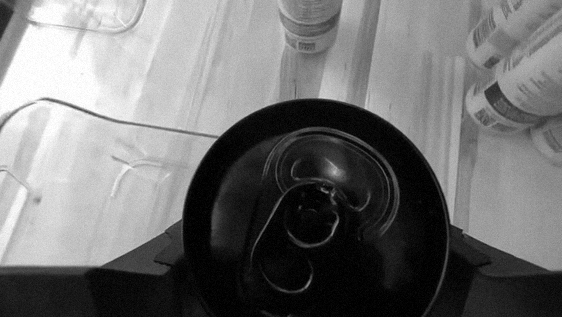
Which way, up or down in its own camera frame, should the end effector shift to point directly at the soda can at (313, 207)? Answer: Needs to go up.
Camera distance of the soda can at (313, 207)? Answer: I'd estimate 6.8 cm.
